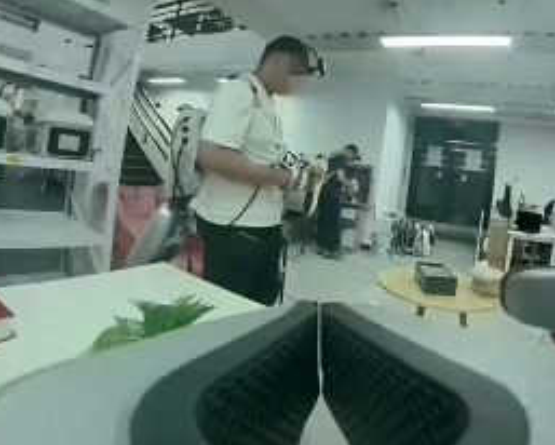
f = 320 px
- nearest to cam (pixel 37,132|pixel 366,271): pixel 37,132
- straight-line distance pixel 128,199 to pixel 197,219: 1.17 m
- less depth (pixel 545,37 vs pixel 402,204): pixel 545,37
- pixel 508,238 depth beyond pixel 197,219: 1.77 m
